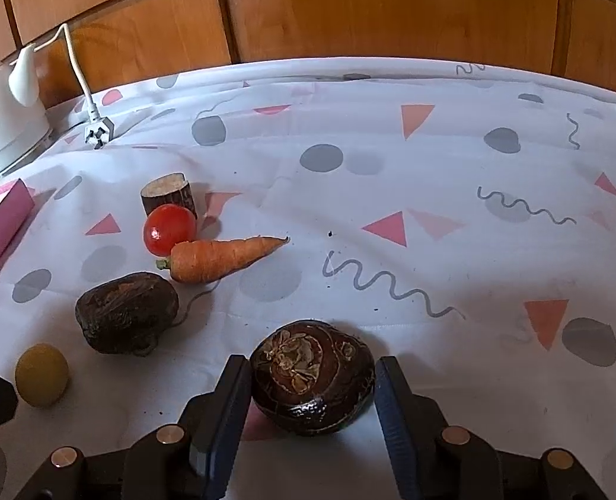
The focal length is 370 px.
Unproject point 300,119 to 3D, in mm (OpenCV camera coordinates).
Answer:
(-6, -99, 264)

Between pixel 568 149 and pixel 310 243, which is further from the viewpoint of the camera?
pixel 568 149

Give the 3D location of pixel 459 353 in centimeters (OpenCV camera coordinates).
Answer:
(5.9, 4.0, 12.9)

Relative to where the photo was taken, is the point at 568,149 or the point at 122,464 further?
the point at 568,149

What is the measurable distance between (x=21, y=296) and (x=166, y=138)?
0.586ft

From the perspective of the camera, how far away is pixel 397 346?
13.4 centimetres

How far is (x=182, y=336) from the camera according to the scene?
14.9cm

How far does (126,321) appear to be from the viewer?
0.129 metres

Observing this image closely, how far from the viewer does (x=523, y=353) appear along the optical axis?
0.125 metres

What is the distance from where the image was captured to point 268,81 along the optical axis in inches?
14.80

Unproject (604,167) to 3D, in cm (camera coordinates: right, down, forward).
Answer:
(23.4, -6.9, 21.3)

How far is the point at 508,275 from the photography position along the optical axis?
6.24 inches

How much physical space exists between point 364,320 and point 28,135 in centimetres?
48.1

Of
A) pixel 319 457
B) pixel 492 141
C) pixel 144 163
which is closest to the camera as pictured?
pixel 319 457

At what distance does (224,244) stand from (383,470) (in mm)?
124

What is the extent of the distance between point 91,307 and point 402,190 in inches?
7.15

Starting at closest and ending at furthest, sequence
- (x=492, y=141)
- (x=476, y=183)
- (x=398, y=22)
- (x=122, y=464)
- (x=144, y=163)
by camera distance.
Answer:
(x=122, y=464) → (x=476, y=183) → (x=492, y=141) → (x=144, y=163) → (x=398, y=22)

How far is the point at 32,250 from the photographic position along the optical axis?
0.205m

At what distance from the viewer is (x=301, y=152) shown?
0.258 m

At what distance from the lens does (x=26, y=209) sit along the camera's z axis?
24.7 centimetres

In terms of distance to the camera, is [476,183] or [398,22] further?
[398,22]

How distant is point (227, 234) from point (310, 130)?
11.8cm
